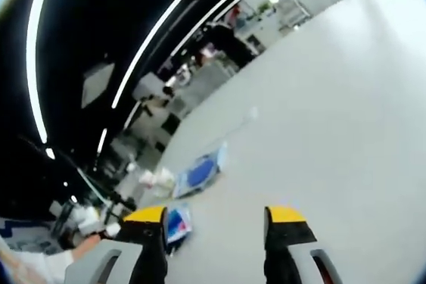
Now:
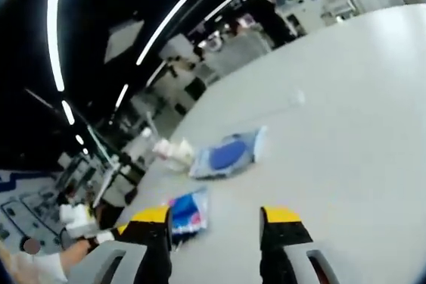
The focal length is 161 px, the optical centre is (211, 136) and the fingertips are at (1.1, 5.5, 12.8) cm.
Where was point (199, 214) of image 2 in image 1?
[184, 223]
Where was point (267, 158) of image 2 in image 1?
[231, 169]
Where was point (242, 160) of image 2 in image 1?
[211, 174]
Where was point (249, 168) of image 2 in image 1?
[216, 179]
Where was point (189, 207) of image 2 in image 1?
[175, 219]
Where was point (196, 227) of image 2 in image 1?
[183, 234]
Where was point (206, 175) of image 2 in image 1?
[186, 192]
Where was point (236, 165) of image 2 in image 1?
[208, 178]
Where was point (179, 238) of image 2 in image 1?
[172, 245]
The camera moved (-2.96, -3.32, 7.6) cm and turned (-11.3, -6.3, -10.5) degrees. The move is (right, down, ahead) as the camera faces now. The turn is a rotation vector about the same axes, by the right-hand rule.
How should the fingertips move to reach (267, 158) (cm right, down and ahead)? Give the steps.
Same point in image 1: (231, 169)
Lens distortion: too large to triangulate
Depth by eye ~ 29.8 cm
Right of the camera ~ 10.9 cm
Down from the camera ~ 4.4 cm
Offset = (right, down, depth) - fingertips = (10.9, 4.4, 29.8) - (1.1, 5.5, 12.8) = (9.8, -1.1, 17.0) cm
If I closed now, would that point be between the fingertips? no
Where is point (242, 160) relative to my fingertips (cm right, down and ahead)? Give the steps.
Same point in image 1: (211, 174)
Lens distortion: small
With the camera's turn undone = (211, 174) rotated by (11.3, 6.3, 10.5) degrees = (225, 143)
Parallax in x = 225 - 242 = -17 px
Pixels from centre = 225 - 211 = 14 px
Depth = (focal length * move right - pixels from centre * move ahead) / parallax = (161 * (-2.96) - 14 * 7.6) / (-17) = (-476.56 - 106.4) / (-17) = -582.96 / (-17) = 34.3 cm
Right of the camera ~ 6.8 cm
Down from the camera ~ 5.4 cm
Offset = (right, down, depth) - fingertips = (6.8, 5.4, 34.3) - (1.1, 5.5, 12.8) = (5.7, -0.1, 21.5) cm
If I closed now, would that point be between the fingertips? no
